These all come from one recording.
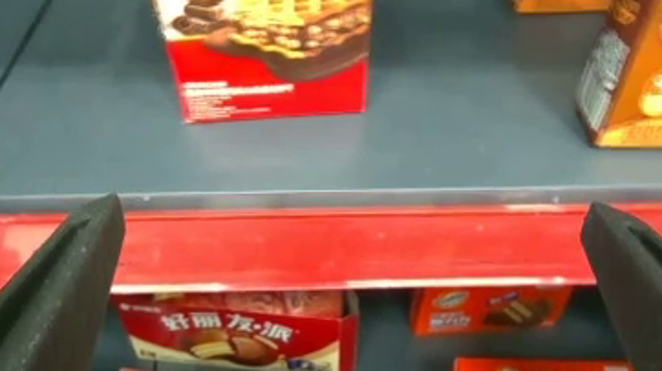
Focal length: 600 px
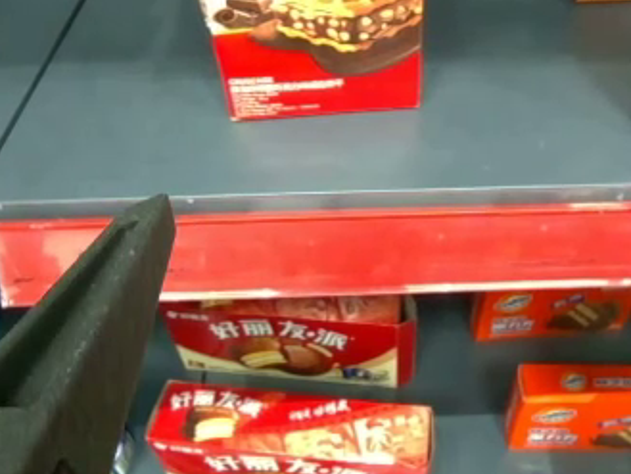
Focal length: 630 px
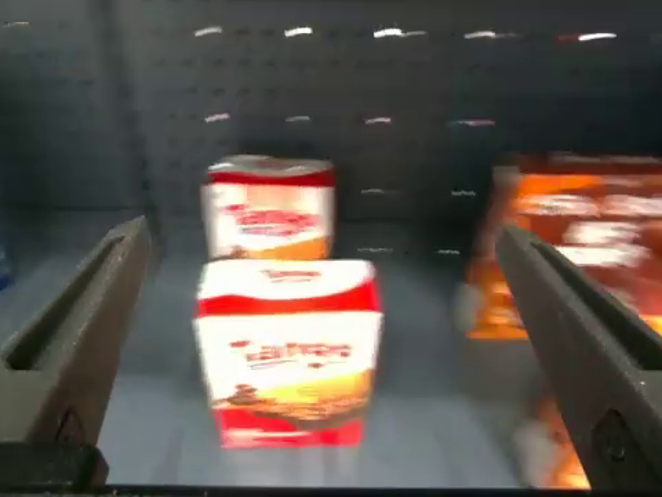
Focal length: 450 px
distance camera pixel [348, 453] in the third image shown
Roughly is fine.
33cm.
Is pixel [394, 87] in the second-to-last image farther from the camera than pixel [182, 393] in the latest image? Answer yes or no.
No.
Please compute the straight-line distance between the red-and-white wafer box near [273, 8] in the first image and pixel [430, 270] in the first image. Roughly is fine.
14cm.
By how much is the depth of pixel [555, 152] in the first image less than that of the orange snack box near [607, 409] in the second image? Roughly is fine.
24cm.
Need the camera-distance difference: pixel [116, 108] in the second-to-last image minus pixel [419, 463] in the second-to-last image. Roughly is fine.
-17cm.
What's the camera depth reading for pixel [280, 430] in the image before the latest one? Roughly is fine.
51cm.
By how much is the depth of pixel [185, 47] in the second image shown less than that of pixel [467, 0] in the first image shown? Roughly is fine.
6cm.
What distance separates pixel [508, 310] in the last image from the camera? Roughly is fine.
41cm.
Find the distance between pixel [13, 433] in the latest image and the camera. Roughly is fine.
6cm.
